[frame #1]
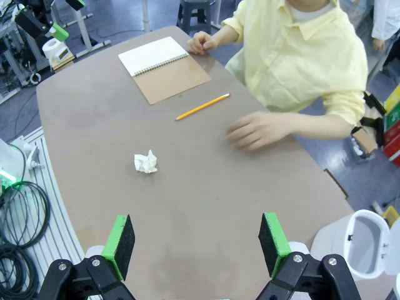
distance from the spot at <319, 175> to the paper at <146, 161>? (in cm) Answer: Around 43 centimeters
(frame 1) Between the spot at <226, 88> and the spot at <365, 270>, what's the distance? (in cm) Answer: Around 60 centimeters
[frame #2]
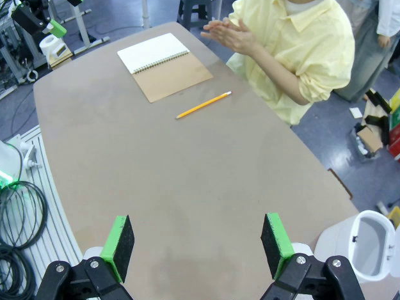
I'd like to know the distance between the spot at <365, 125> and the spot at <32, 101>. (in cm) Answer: Around 309 centimeters
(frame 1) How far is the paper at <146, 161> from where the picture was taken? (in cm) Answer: Around 51 centimeters
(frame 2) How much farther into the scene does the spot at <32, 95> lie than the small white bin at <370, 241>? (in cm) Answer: Around 146 centimeters
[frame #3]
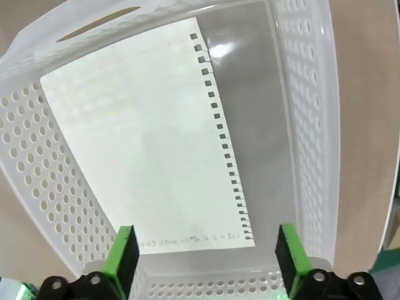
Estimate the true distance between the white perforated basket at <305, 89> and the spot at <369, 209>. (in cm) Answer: Around 16 centimeters
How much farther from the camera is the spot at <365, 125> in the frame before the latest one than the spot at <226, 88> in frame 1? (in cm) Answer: 101 centimeters
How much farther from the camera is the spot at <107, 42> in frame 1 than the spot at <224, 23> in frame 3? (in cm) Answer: 196 centimeters
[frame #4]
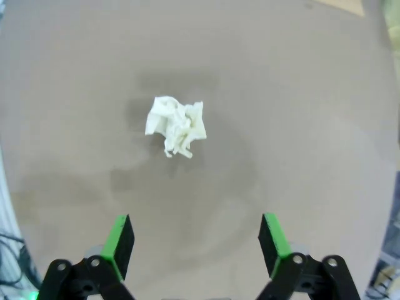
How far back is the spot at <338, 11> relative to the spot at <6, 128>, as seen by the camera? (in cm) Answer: Around 3 centimeters
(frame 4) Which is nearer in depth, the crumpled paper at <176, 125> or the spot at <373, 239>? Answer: The crumpled paper at <176, 125>
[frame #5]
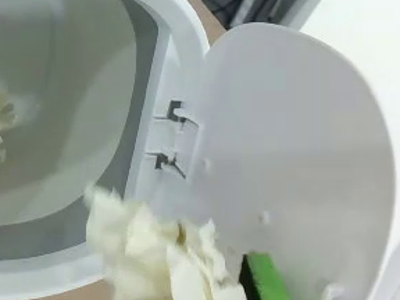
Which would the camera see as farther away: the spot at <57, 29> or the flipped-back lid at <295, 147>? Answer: The spot at <57, 29>
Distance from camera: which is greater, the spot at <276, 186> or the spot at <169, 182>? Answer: The spot at <169, 182>
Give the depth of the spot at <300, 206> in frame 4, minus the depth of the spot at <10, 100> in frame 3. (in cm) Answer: 11 centimeters
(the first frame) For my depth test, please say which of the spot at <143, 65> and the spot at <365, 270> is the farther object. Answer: The spot at <143, 65>
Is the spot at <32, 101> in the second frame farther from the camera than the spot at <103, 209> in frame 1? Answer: Yes
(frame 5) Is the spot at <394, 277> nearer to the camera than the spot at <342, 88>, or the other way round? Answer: The spot at <342, 88>
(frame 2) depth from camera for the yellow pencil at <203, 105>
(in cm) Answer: Around 61 centimeters
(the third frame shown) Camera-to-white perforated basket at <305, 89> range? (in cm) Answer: Around 13 centimeters
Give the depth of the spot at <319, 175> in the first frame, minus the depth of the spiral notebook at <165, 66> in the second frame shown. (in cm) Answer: -15 centimeters
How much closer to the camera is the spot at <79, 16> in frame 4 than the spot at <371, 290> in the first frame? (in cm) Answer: 19 centimeters
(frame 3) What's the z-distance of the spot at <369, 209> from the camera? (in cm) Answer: Around 21 centimeters
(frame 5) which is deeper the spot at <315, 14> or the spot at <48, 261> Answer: The spot at <315, 14>
